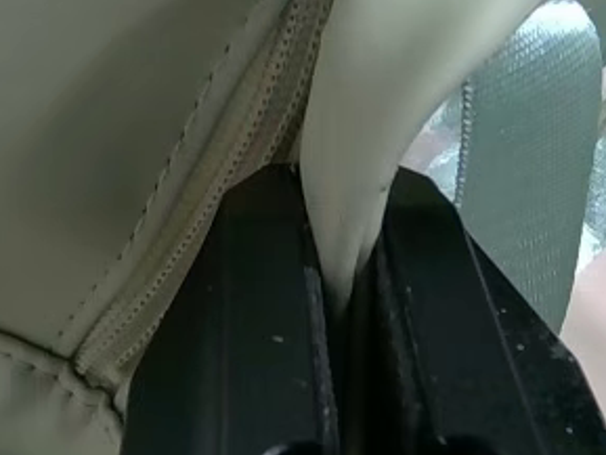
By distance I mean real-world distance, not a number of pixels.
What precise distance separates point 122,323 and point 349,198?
0.040 m

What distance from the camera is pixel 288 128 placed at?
3.61 inches

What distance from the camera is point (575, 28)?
105 mm

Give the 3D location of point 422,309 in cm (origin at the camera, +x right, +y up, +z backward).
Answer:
(0.9, -0.6, -6.6)

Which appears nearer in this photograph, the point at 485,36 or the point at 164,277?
the point at 485,36

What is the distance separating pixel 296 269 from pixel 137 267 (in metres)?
0.036

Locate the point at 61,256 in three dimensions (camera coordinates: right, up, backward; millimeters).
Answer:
(-30, -4, -102)

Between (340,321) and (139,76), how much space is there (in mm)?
37

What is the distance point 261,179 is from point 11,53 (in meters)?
0.030

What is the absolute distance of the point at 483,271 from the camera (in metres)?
0.071

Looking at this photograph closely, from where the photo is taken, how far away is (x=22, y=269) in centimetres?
10.2

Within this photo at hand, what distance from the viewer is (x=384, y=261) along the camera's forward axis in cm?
7.1

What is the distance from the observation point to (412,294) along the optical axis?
6.7 centimetres

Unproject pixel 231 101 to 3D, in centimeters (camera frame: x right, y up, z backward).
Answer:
(-0.8, 1.4, -9.2)

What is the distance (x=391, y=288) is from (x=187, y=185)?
1.42 inches

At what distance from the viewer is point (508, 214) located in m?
0.120

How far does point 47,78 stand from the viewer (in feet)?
0.289

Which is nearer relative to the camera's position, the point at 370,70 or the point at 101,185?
the point at 370,70

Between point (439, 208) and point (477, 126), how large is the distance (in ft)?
0.083

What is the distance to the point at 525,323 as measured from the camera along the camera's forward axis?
2.68 inches
